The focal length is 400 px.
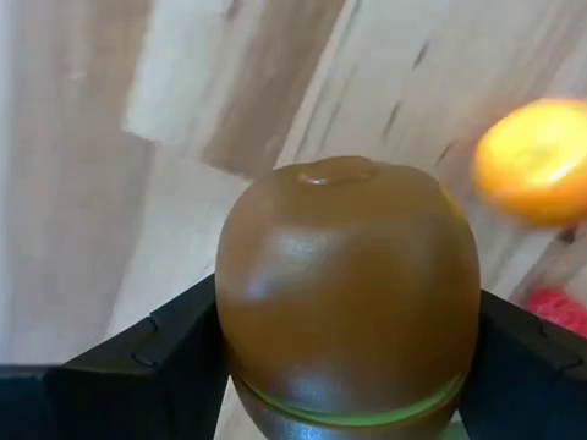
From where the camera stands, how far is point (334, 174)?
7.8 cm

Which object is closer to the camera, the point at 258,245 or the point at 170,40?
the point at 258,245

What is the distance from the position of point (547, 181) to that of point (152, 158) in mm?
106

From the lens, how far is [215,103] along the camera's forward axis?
4.39 inches

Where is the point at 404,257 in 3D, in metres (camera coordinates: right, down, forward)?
(0.018, 0.006, 0.065)

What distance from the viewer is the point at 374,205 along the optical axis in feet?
0.225

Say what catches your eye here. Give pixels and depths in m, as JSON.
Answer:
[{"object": "brown kiwi", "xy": [347, 287], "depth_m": 0.064}]

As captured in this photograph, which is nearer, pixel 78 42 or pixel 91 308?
pixel 78 42

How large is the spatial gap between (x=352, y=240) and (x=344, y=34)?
65mm

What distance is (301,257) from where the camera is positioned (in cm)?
6.6

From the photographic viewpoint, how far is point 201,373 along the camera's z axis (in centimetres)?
7.8

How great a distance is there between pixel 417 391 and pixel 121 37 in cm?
11.0

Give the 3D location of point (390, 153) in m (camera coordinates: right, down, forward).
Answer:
(0.028, -0.019, 0.115)

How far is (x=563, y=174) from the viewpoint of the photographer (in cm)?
8.9

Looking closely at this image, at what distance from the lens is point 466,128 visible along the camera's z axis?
112mm

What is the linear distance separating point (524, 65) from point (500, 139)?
0.024 metres

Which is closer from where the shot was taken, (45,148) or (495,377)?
(495,377)

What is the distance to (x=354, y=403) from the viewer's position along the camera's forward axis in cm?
6.7
